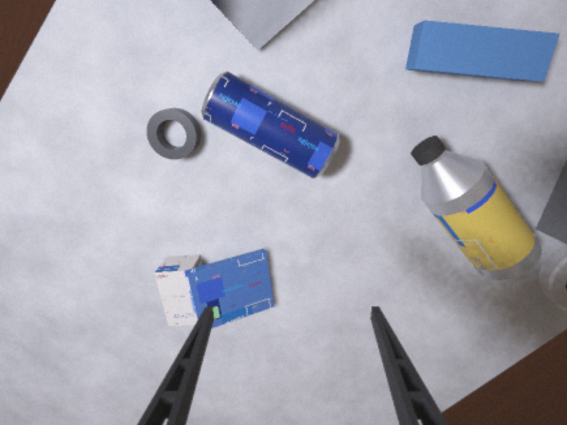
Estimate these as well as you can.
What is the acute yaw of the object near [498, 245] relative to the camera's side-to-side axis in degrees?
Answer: 49°
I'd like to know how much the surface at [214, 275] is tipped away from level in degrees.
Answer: 25°
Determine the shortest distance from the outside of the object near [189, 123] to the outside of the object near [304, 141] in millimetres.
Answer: 18 mm
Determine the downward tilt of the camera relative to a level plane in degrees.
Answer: 68°
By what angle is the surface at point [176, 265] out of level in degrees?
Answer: 88°
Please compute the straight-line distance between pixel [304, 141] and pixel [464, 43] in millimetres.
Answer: 171 mm
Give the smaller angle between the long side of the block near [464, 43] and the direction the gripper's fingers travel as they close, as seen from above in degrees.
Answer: 6°
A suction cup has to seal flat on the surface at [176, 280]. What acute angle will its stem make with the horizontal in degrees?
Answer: 90°
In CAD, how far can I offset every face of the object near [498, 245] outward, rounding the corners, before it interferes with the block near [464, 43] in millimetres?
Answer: 59 mm
